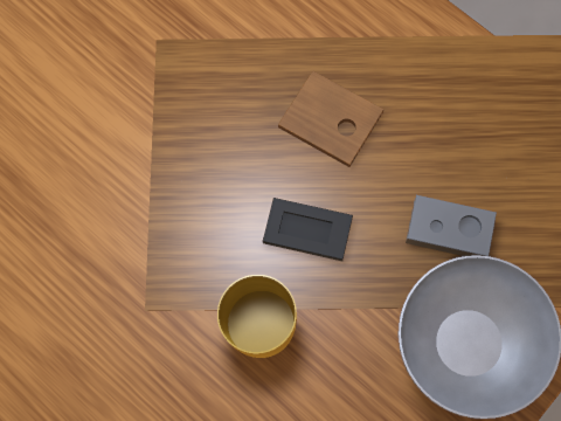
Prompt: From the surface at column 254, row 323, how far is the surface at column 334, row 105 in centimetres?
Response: Approx. 22.5 cm

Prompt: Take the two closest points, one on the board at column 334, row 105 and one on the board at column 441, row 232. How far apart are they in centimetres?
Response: Approx. 7.0 cm

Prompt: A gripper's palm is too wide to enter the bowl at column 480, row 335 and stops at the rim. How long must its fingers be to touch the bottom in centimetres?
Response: Approx. 5.5 cm

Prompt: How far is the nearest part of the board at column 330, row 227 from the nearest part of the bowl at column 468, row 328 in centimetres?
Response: Approx. 7.6 cm

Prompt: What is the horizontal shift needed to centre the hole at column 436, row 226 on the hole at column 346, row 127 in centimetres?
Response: Approx. 13.0 cm

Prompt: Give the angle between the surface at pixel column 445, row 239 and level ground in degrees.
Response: Approx. 1 degree

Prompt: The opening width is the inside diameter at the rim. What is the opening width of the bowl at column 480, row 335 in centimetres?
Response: Approx. 13.5 cm

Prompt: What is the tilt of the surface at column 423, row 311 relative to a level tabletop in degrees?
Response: Approx. 40 degrees

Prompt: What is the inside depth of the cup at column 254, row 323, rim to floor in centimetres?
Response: Approx. 5.8 cm

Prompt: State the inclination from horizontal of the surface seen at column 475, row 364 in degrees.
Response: Approx. 0 degrees

